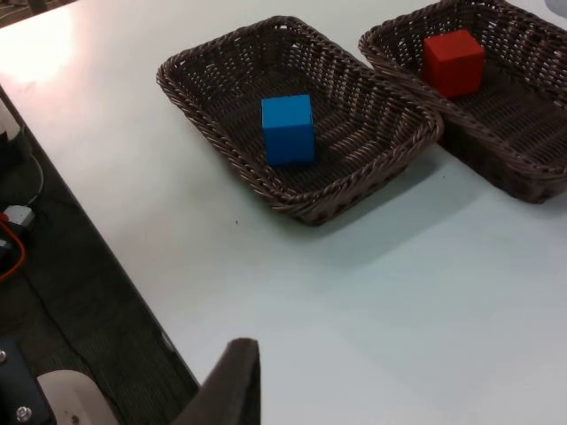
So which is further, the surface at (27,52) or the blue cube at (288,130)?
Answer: surface at (27,52)
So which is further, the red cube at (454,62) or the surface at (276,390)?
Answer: red cube at (454,62)
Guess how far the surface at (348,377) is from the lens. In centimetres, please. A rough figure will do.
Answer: 41
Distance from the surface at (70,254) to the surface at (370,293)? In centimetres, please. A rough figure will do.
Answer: 125
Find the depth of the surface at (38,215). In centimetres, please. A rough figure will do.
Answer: 163
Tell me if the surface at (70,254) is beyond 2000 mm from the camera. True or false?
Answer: false
